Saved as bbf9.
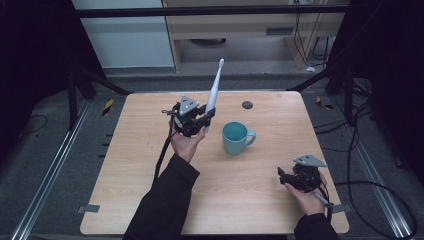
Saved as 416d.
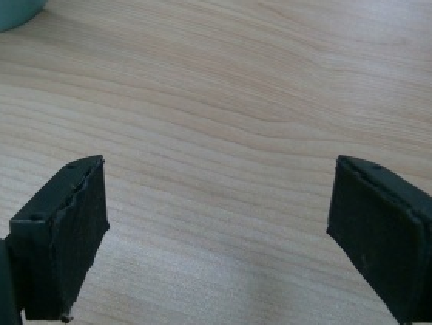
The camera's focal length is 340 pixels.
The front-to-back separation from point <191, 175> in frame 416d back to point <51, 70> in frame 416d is 2.4 centimeters.
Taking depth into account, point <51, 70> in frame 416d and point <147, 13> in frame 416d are 7.3 centimeters apart.
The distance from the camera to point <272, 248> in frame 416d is 13.7 centimeters.
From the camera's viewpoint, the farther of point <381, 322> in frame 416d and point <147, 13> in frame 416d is point <147, 13> in frame 416d.
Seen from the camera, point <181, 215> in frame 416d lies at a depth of 13.9 centimeters.
